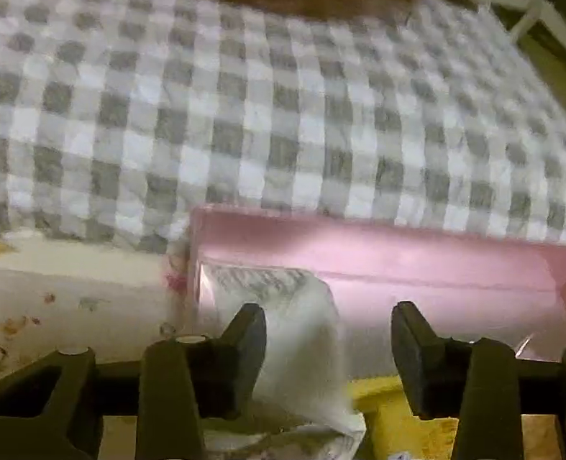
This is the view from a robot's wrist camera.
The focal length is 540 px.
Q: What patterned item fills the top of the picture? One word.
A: Cloth
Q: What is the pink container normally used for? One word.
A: Storage
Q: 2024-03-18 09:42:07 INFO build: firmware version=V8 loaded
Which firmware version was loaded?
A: The firmware version loaded was V8.
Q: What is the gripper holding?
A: Nothing, its jaws are open
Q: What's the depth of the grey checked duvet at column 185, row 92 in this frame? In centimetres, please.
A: 27.3 cm
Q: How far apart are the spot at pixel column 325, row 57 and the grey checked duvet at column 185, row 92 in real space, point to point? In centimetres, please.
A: 9.9 cm
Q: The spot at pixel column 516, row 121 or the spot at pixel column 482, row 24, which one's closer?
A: The spot at pixel column 516, row 121
